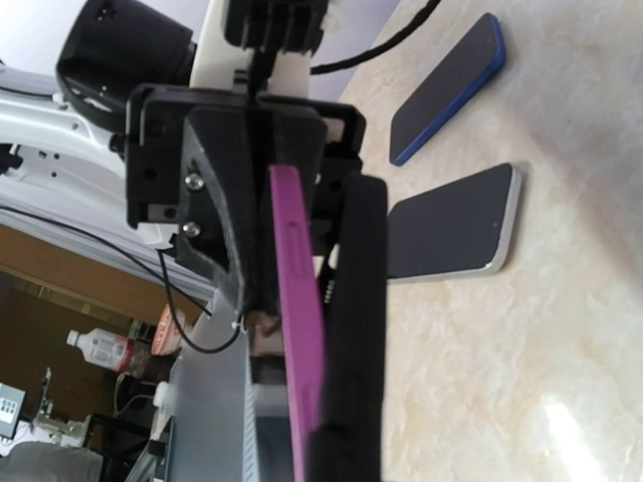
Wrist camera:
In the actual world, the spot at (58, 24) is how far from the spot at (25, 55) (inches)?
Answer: Best guess: 3.1 in.
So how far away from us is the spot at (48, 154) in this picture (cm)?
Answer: I'd say 46.4 cm.
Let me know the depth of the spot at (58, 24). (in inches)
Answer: Somewhere near 26.2 in.
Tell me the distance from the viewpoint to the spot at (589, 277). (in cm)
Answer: 22.7 cm.
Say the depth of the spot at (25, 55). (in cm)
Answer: The camera is 69.2 cm from the spot at (25, 55).
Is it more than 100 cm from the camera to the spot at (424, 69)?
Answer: No
